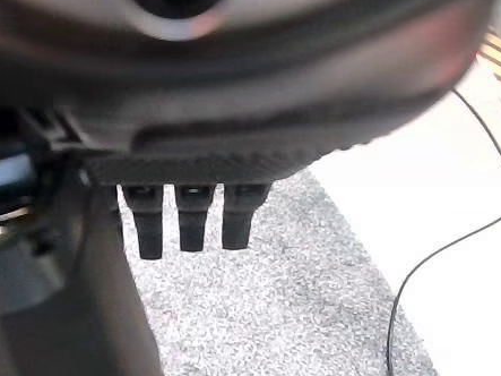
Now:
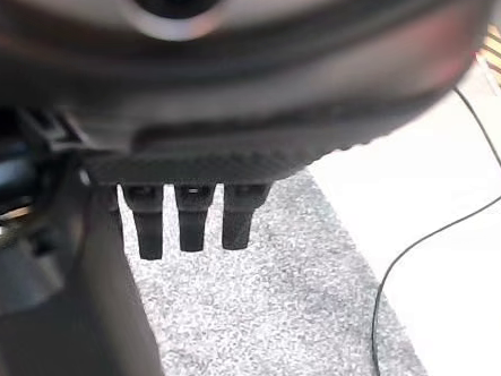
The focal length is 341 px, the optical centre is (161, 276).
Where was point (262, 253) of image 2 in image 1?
[276, 265]
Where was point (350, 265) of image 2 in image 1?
[365, 278]
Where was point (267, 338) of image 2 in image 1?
[283, 351]
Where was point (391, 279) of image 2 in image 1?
[408, 291]
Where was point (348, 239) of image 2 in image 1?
[363, 251]
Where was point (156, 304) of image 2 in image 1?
[170, 317]
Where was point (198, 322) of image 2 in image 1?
[213, 335]
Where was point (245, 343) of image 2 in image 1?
[261, 357]
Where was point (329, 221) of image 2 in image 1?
[343, 233]
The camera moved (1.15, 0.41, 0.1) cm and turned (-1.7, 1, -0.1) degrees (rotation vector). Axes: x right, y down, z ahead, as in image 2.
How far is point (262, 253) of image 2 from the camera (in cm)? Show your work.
Match in image 1: (276, 265)
Lens distortion: small
Without the rotation = (276, 265) rotated by (1.7, -1, 0.1) degrees = (270, 255)
Disparity in x = 270 − 262 = 8 px, too small to triangulate
Depth by eye ≈ 52.5 cm
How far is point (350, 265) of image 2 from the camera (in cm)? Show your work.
Match in image 1: (365, 278)
Lens distortion: small
Without the rotation = (365, 278) rotated by (1.7, -1, 0.1) degrees = (357, 268)
Disparity in x = 357 − 350 = 7 px, too small to triangulate
Depth by eye ≈ 52.9 cm
